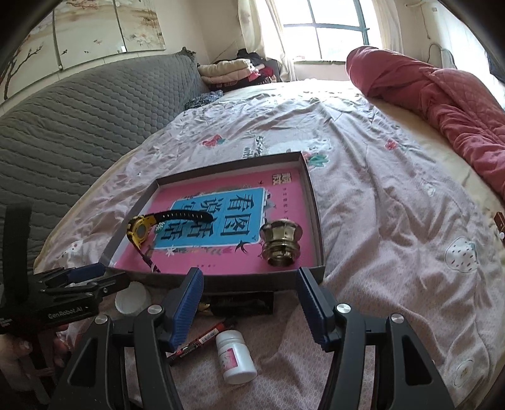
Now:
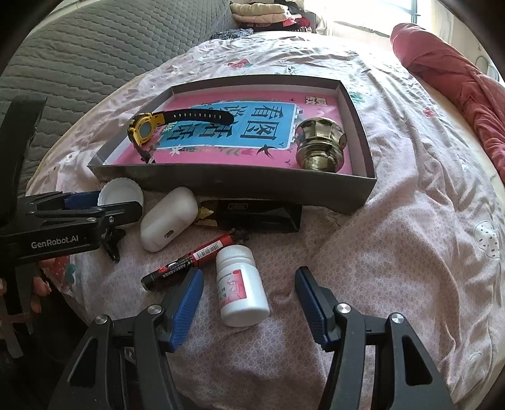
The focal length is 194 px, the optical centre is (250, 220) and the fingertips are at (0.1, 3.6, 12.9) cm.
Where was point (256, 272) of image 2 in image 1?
[245, 347]
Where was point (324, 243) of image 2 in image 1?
[292, 314]
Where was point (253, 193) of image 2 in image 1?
[236, 288]
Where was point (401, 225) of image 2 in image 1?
[357, 289]
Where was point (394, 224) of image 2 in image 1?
[351, 290]
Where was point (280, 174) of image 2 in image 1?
[251, 277]
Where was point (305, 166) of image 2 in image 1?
[270, 262]
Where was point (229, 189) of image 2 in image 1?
[217, 288]
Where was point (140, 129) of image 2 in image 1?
[137, 231]
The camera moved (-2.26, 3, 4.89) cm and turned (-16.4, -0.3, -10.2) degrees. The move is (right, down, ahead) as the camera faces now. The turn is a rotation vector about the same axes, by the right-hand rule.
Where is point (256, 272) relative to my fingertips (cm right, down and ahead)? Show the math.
In image 1: (245, 347)
Lens distortion: too large to triangulate
Estimated depth ≈ 10.8 cm
Right of the camera = (x − centre x) × depth ÷ focal length = (256 − 250) × 10.8 ÷ 194 = 0.3 cm
Down from the camera = (y − centre y) × depth ÷ focal length = (272 − 220) × 10.8 ÷ 194 = 2.9 cm
From the fingertips = (right, down, depth) − fingertips = (0.3, 2.9, 10.8) − (0.1, 3.6, 12.9) = (0.2, -0.7, -2.1) cm
Is that point where the fingertips would close? maybe
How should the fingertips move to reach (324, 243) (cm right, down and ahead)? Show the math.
In image 1: (292, 314)
Lens distortion: large, but it mostly cancels out here
Corrected for the turn = (292, 314) rotated by (16.4, 0.3, 10.2) degrees = (278, 258)
Shift in x = 278 − 324 = -46 px
Pixels from centre = 278 − 250 = 28 px
Depth = (focal length × move right − pixels from centre × move ahead) ÷ shift = (194 × (-2.26) − 28 × 4.89) ÷ (-46) = (-438.44 − 136.92) ÷ (-46) = -575.36 ÷ (-46) = 12.5 cm
Right of the camera ≈ 5.0 cm
Down from the camera ≈ 1.5 cm
From the fingertips = (right, down, depth) − fingertips = (5.0, 1.5, 12.5) − (0.1, 3.6, 12.9) = (4.9, -2.1, -0.4) cm
Is that point where the fingertips would close? no
